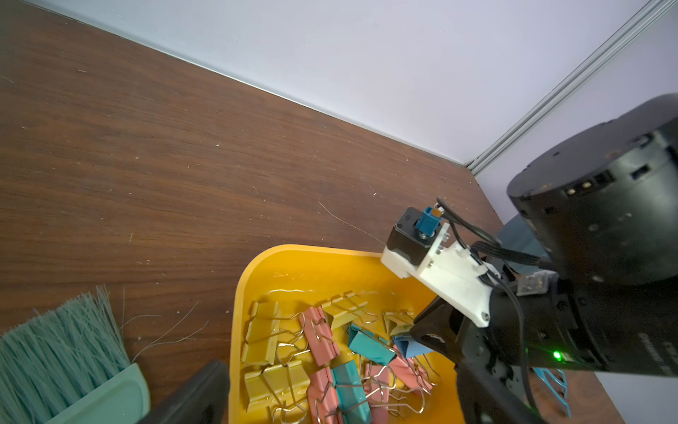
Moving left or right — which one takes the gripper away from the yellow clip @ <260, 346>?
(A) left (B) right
(B)
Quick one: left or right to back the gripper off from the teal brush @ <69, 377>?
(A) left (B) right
(B)
